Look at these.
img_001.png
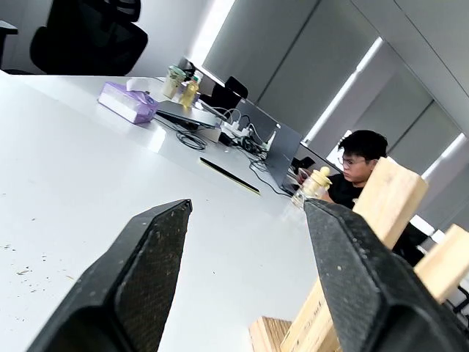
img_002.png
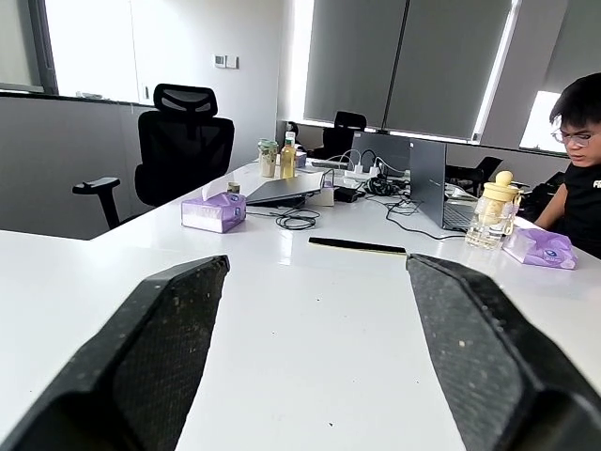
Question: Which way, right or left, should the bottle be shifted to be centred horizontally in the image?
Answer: left

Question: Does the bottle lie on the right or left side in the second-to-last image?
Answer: right

